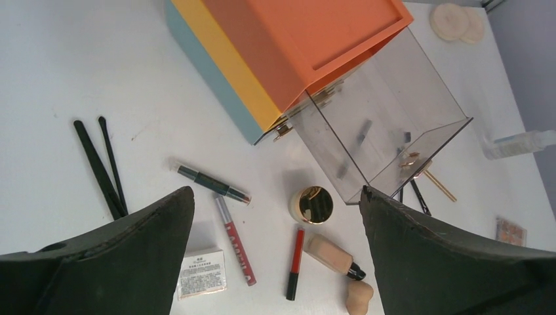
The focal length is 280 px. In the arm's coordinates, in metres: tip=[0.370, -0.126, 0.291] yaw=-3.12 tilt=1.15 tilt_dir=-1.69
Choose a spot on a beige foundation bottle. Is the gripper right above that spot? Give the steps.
Beige foundation bottle: at (321, 249)
Where the gripper would land: (219, 216)
Error right in the picture ≈ 0.149 m
Error up in the picture ≈ -0.047 m
Picture right, in the arm's axes = (cos(yaw), sin(yaw)) = (cos(-3.12), sin(-3.12)) = (-1.000, -0.022)
Picture up, in the arm's axes = (-sin(yaw), cos(yaw)) = (0.022, -1.000)
Move = error right × picture right + error up × picture up = 0.149 × (-1.000, -0.022) + (-0.047) × (0.022, -1.000) = (-0.150, 0.044) m
New position = tip + move = (0.370, -0.126) + (-0.150, 0.044) = (0.220, -0.082) m
Length of the move = √((-0.150)² + 0.044²) = 0.156 m
Lined up (within 0.02 m)? 0.156 ≥ 0.02, so no
